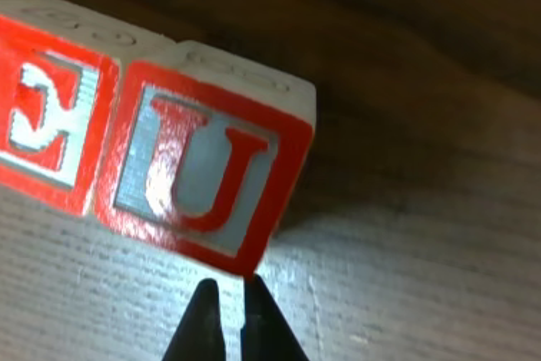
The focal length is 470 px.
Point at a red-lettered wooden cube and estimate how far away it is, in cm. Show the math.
Location: (215, 115)
Edges: (114, 121), (293, 185)
Size in the image = sqrt((293 - 114)**2 + (185 - 121)**2) = 190 px
Real size ~ 3.0 cm
Distance from the camera = focal length * real size / size in the image = 470 * 3.0 / 190 = 7.4 cm
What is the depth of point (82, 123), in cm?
7.5
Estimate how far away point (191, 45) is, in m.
0.09
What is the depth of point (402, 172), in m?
0.10
